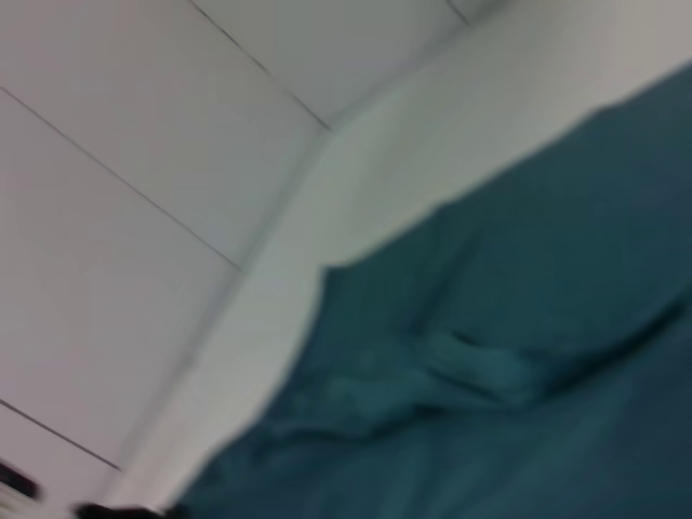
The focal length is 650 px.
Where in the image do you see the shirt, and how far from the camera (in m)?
(519, 411), 0.412 m

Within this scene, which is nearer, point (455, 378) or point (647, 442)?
point (647, 442)

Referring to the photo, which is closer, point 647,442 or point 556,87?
point 647,442

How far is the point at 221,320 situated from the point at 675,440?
0.879 meters

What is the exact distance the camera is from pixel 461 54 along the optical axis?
3.492 ft

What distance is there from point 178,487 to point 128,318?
35.5 cm

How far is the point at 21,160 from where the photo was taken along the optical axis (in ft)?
3.329

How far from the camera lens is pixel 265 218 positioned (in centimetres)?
125.6

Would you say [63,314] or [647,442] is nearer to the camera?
[647,442]

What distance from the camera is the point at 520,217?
573 mm

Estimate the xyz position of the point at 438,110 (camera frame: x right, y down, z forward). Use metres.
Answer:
(0.127, -0.224, 0.965)

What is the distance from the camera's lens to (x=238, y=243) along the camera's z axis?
1203 millimetres

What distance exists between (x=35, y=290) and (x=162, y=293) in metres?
0.192

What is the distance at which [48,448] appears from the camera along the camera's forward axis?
0.925m

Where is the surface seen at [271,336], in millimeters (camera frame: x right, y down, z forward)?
(-107, 98, 869)

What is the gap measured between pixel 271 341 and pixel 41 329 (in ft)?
1.185

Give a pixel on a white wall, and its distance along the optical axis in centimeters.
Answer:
(162, 162), 115.7 centimeters

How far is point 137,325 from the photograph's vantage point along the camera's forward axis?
1048mm

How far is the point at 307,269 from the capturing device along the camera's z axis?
37.02 inches
